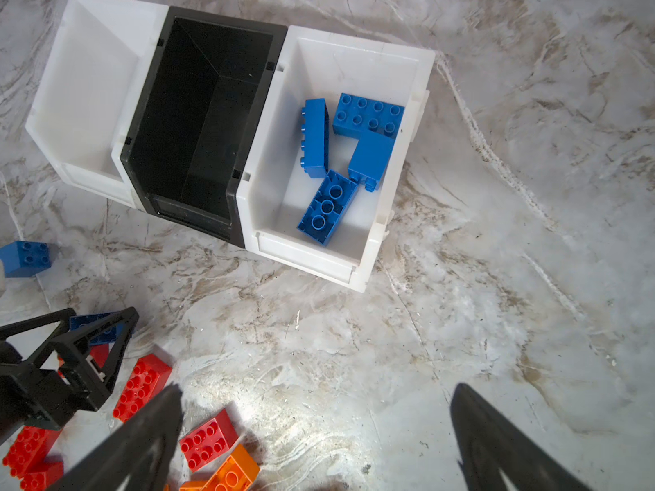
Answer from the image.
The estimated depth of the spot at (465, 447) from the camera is 88 millimetres.
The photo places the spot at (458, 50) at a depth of 281 millimetres.
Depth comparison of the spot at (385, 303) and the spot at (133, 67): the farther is the spot at (133, 67).
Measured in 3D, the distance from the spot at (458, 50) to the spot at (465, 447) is 323 millimetres.
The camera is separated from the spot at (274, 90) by 222 millimetres.
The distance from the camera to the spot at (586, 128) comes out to 258 millimetres.
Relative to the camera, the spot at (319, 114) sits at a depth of 259 millimetres.
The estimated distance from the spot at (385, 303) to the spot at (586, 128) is 236 millimetres.
